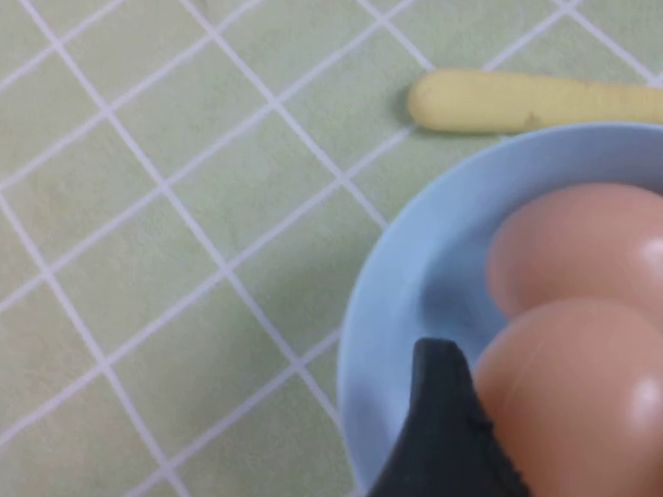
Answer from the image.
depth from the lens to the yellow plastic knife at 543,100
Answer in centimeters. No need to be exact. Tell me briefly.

Roughly 21 cm from the viewpoint.

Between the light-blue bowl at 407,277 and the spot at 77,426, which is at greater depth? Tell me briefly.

The spot at 77,426, I'd say.

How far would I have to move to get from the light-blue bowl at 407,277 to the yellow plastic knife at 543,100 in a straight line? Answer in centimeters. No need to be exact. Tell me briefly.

8 cm or so.

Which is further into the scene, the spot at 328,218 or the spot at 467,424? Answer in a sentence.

That would be the spot at 328,218.

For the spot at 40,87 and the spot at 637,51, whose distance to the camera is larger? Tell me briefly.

Probably the spot at 40,87.

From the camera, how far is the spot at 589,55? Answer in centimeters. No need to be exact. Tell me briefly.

Estimated at 22 cm.

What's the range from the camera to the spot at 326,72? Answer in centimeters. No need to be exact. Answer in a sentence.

That's 24 cm.

